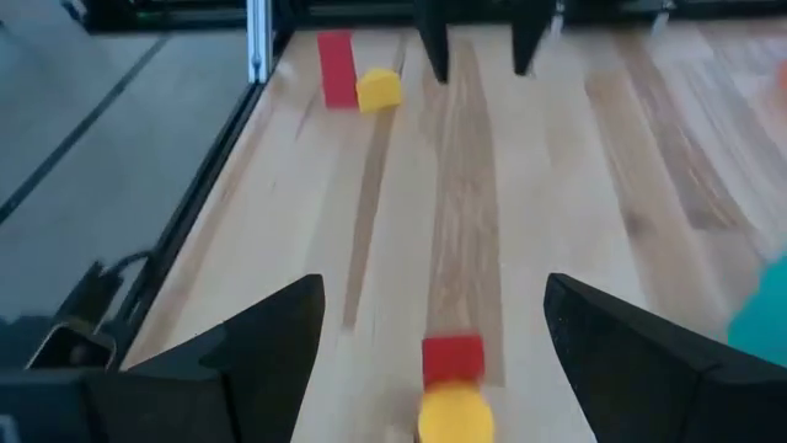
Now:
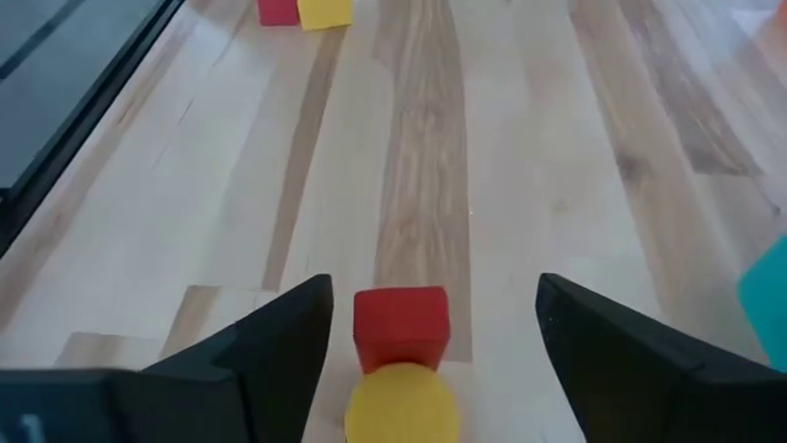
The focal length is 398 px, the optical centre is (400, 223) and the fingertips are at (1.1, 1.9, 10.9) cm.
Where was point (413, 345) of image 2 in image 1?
[458, 369]
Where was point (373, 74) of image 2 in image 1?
[419, 148]
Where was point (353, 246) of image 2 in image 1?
[410, 299]
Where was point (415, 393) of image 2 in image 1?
[460, 405]
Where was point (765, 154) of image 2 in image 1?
[757, 212]
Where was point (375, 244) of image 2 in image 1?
[427, 297]
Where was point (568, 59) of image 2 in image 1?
[583, 127]
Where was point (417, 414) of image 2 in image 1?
[465, 419]
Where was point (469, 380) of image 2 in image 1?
[503, 401]
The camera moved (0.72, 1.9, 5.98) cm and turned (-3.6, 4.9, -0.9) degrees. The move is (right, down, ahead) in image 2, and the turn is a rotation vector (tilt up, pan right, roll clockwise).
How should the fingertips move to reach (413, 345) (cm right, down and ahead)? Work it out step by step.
In image 1: (458, 369)
Lens distortion: small
Without the rotation = (458, 369) rotated by (3.6, -4.9, 0.9) degrees = (421, 341)
Parallax in x = 421 - 413 = 8 px, too small to triangulate
Estimated depth ≈ 10.2 cm
Right of the camera = (x - centre x) * depth / focal length = (413 - 400) * 10.2 / 398 = 0.3 cm
Down from the camera = (y - centre y) * depth / focal length = (345 - 223) * 10.2 / 398 = 3.1 cm
Offset = (right, down, depth) - fingertips = (0.3, 3.1, 10.2) - (1.1, 1.9, 10.9) = (-0.8, 1.2, -0.7) cm
Between the fingers? yes
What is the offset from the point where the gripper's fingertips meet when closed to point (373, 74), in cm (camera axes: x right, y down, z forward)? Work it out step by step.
In image 1: (419, 148)
Lens distortion: small
Without the rotation = (419, 148) rotated by (3.6, -4.9, 0.9) degrees = (386, 122)
Parallax in y = 122 - 74 = 48 px
Pixels from centre = 122 - 223 = -101 px
Depth = (focal length * move down - pixels from centre * move ahead) / parallax = (398 * 1.9 - (-101) * 5.98) / 48 = (756.2 - (-603.98)) / 48 = 1360.18 / 48 = 28.3 cm
Right of the camera = (x - centre x) * depth / focal length = (373 - 400) * 28.3 / 398 = -1.9 cm
Down from the camera = (y - centre y) * depth / focal length = (74 - 223) * 28.3 / 398 = -10.6 cm
Offset = (right, down, depth) - fingertips = (-1.9, -10.6, 28.3) - (1.1, 1.9, 10.9) = (-3.0, -12.5, 17.4) cm
Between the fingers? no
